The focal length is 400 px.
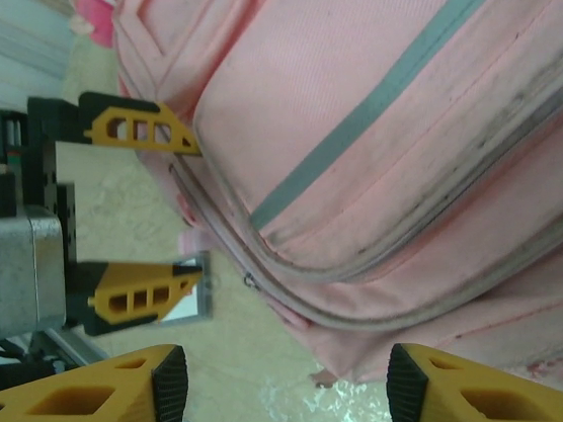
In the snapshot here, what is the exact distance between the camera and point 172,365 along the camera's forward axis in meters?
0.084

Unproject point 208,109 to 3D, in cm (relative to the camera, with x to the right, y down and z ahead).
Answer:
(-4.0, -5.5, 22.0)

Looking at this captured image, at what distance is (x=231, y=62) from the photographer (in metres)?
0.214

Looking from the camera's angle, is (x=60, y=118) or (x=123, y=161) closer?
(x=60, y=118)

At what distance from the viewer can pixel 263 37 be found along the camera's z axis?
20.2 cm

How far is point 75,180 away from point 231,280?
34.7cm

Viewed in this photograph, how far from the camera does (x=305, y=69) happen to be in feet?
0.597

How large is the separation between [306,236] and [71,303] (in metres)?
0.124

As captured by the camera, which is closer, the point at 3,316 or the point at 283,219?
the point at 3,316

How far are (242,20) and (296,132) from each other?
0.092 m

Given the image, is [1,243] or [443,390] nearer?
[443,390]

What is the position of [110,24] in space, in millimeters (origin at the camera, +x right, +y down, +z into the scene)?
(-187, -204, 439)

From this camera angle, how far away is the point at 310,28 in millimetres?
184

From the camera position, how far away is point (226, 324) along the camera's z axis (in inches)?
12.06

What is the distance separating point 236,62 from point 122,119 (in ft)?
0.218

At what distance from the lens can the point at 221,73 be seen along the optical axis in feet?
0.717

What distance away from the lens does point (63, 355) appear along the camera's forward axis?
464mm

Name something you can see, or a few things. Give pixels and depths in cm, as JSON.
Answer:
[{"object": "plush doll", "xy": [100, 0], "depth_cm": 42.9}]
